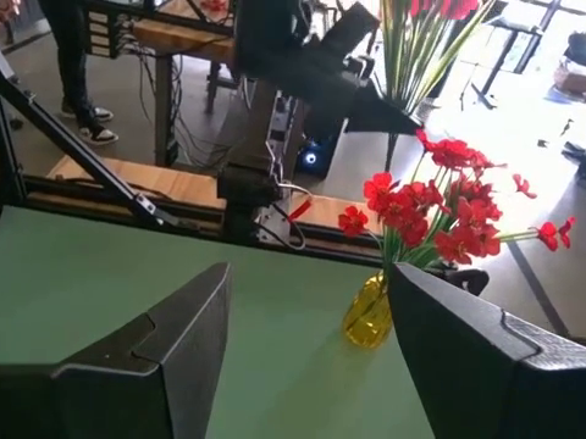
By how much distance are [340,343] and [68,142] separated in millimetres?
476

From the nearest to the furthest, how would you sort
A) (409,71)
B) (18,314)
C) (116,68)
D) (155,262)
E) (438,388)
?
(438,388) → (409,71) → (18,314) → (155,262) → (116,68)

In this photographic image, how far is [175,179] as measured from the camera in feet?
2.466

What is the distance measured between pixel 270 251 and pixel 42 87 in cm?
293.5

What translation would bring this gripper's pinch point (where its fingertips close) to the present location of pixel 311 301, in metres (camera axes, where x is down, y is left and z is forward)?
(0.105, -0.021, 0.486)

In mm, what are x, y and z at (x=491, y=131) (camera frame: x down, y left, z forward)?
(-807, -1806, 3631)

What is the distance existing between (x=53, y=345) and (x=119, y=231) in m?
0.210

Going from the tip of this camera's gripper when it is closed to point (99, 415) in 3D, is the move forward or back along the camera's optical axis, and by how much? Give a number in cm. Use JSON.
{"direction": "back", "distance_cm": 6.9}

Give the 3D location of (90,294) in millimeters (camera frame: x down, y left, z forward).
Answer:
(102, 275, 530)

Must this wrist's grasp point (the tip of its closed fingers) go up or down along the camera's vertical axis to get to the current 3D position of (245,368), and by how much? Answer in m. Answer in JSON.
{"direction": "down", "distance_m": 0.169}

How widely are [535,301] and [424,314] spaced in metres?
2.280

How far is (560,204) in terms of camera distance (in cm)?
283.4

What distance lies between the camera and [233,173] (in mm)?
566

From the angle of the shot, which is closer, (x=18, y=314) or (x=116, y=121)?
(x=18, y=314)

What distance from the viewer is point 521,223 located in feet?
8.357

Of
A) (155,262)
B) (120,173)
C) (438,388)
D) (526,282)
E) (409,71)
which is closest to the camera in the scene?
(438,388)

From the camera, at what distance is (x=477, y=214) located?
0.352 meters

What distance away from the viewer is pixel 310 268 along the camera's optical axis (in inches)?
25.47

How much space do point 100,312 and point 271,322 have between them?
0.227m

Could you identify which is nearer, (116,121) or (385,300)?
(385,300)

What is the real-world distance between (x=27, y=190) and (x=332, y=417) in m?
0.586

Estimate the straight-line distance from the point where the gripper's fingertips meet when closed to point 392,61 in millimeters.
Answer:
318

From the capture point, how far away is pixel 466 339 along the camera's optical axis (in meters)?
0.072

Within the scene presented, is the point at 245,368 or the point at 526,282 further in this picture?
the point at 526,282

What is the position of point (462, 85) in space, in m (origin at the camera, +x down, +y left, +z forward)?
(-1.387, -1.752, 4.122)

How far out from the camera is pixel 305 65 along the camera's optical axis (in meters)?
0.381

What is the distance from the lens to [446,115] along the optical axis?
3.683 meters
